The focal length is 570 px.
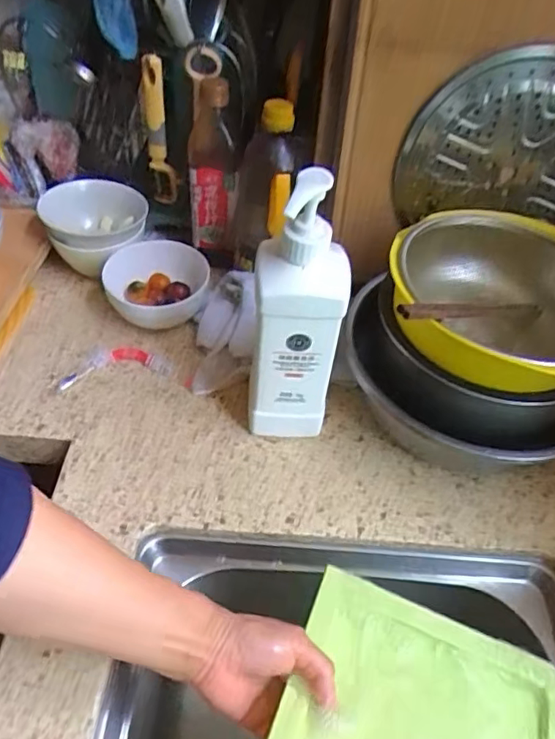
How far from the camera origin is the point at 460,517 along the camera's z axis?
57.8 cm

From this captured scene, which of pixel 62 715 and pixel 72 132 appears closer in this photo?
pixel 62 715

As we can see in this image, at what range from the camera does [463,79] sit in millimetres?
581

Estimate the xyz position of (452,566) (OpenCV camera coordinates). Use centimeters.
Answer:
(17.4, 19.6, 57.0)

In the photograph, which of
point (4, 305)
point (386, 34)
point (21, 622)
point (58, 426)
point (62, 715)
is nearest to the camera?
point (21, 622)

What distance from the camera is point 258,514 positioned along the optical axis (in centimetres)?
56.2

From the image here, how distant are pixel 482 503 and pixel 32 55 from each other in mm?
726

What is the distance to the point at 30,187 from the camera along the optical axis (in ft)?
2.601

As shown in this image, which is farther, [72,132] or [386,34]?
[72,132]

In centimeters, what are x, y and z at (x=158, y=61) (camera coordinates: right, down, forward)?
(-13.4, -34.8, 64.8)

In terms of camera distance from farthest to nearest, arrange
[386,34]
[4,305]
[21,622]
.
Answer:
[4,305]
[386,34]
[21,622]

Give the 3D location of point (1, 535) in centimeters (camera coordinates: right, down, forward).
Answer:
(-15.4, 9.3, 32.1)

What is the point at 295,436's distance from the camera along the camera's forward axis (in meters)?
0.620

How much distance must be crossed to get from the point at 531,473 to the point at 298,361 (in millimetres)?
295

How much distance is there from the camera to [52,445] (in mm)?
602

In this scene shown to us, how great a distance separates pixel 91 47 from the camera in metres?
0.640

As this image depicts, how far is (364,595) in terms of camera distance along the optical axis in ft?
1.630

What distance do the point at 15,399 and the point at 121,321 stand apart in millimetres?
157

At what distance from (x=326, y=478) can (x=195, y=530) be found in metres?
0.145

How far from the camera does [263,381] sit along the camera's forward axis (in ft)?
1.838

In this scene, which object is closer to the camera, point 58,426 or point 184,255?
point 58,426

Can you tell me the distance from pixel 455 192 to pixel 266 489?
0.413 metres

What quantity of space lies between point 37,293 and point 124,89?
274mm
